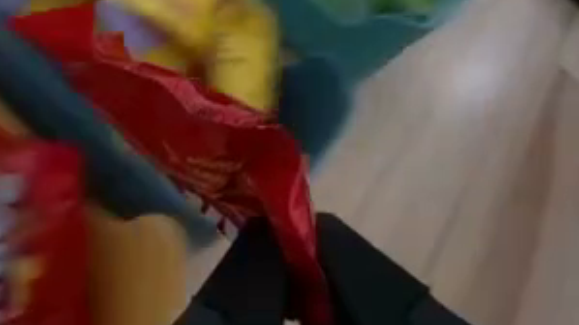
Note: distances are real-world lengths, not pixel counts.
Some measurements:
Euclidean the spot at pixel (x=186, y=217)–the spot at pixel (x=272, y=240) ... 9 cm.
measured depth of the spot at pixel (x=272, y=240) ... 9 cm.
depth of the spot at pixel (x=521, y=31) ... 48 cm.
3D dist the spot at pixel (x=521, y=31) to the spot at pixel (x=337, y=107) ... 30 cm.
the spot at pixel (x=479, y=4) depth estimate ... 47 cm.
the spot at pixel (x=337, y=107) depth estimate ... 23 cm.
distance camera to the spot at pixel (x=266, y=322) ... 7 cm.
